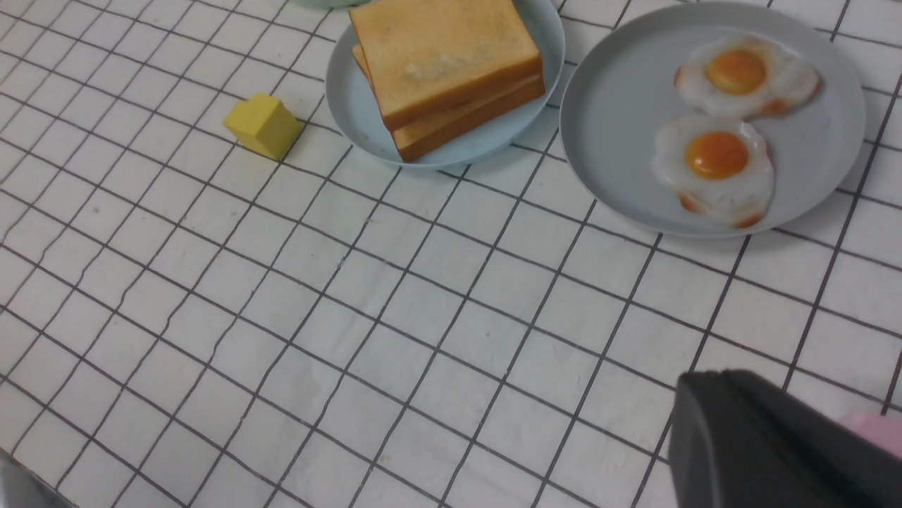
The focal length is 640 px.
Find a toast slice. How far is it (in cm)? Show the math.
Position in the image: (424, 135)
Opposite edges: (397, 148), (542, 82)
Apparent span = sqrt((542 - 397)^2 + (148 - 82)^2) = 159 px
Real span: about 11.6 cm
Distance from the camera = focal length * real span / apparent span = 640 * 11.6 / 159 = 46.7 cm
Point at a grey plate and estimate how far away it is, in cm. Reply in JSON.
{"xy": [621, 99], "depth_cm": 45.7}
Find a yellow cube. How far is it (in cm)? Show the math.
Position in the image: (264, 125)
Opposite edges: (247, 147), (280, 101)
Apparent span = sqrt((280 - 247)^2 + (147 - 101)^2) = 57 px
Real span: about 4.4 cm
Distance from the camera = focal length * real span / apparent span = 640 * 4.4 / 57 = 49.4 cm
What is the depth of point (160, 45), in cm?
59.8
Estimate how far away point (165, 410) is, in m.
0.44
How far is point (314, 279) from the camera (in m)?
0.46
